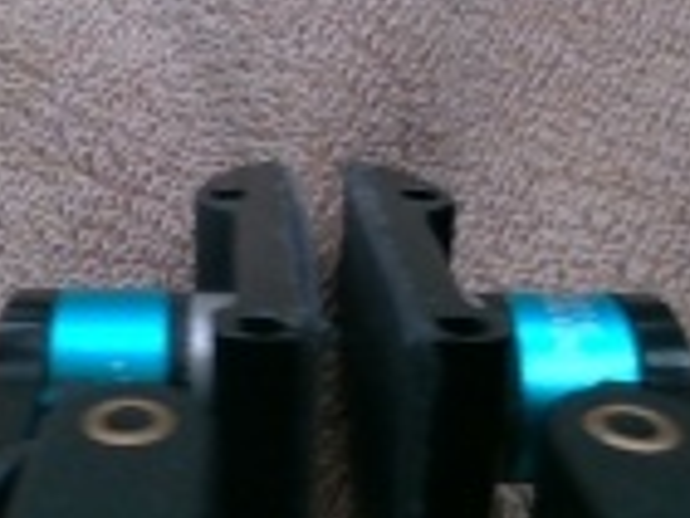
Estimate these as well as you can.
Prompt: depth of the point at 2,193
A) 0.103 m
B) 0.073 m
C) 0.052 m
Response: A

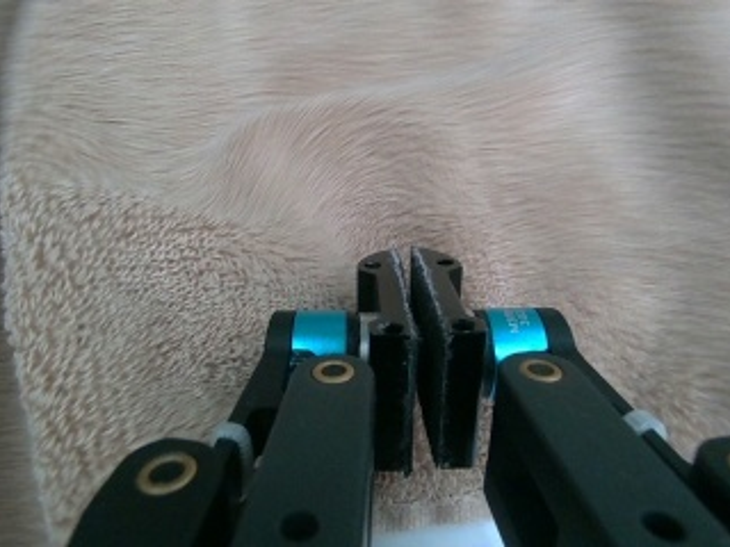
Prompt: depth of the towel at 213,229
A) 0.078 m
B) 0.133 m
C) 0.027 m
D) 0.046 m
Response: B

